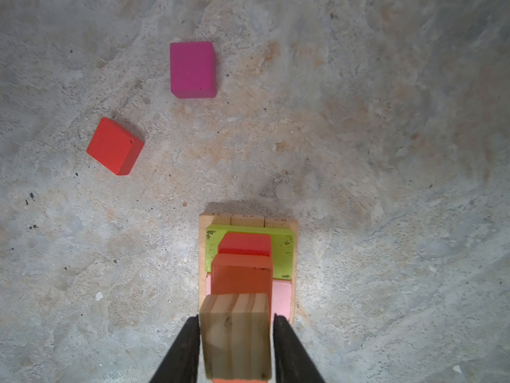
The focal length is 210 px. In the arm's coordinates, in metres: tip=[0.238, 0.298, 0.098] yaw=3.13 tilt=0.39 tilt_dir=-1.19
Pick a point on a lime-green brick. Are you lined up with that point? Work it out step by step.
Lime-green brick: pixel (282, 236)
Where the gripper would land: (233, 329)
Gap right in the picture ≈ 0.024 m
Gap up in the picture ≈ 0.026 m
Picture right, in the arm's axes = (cos(yaw), sin(yaw)) = (cos(3.13), sin(3.13)) = (-1.000, 0.012)
Picture up, in the arm's axes = (-sin(yaw), cos(yaw)) = (-0.012, -1.000)
Move = gap right × picture right + gap up × picture up = 0.024 × (-1.000, 0.012) + 0.026 × (-0.012, -1.000) = (-0.024, -0.026) m
Goal = tip + move = (0.238, 0.298) + (-0.024, -0.026) = (0.214, 0.272) m
Length of the move = √((-0.024)² + (-0.026)²) = 0.035 m
Lined up (within 0.02 m)? 0.035 ≥ 0.02, so no
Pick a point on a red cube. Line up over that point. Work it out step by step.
Red cube: pixel (114, 148)
Where the gripper would land: (233, 329)
Gap right in the picture ≈ -0.101 m
Gap up in the picture ≈ 0.085 m
Picture right, in the arm's axes = (cos(yaw), sin(yaw)) = (cos(3.13), sin(3.13)) = (-1.000, 0.012)
Picture up, in the arm's axes = (-sin(yaw), cos(yaw)) = (-0.012, -1.000)
Move = gap right × picture right + gap up × picture up = -0.101 × (-1.000, 0.012) + 0.085 × (-0.012, -1.000) = (0.100, -0.086) m
Goal = tip + move = (0.238, 0.298) + (0.100, -0.086) = (0.338, 0.212) m
Length of the move = √(0.100² + (-0.086)²) = 0.132 m
Lined up before moving (within 0.02 m)? 0.132 ≥ 0.02, so no
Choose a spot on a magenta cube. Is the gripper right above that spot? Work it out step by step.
Magenta cube: pixel (193, 56)
Where the gripper would land: (233, 329)
Gap right in the picture ≈ -0.038 m
Gap up in the picture ≈ 0.141 m
Picture right, in the arm's axes = (cos(yaw), sin(yaw)) = (cos(3.13), sin(3.13)) = (-1.000, 0.012)
Picture up, in the arm's axes = (-sin(yaw), cos(yaw)) = (-0.012, -1.000)
Move = gap right × picture right + gap up × picture up = -0.038 × (-1.000, 0.012) + 0.141 × (-0.012, -1.000) = (0.036, -0.141) m
Goal = tip + move = (0.238, 0.298) + (0.036, -0.141) = (0.274, 0.157) m
Length of the move = √(0.036² + (-0.141)²) = 0.146 m
Lined up (within 0.02 m)? 0.146 ≥ 0.02, so no
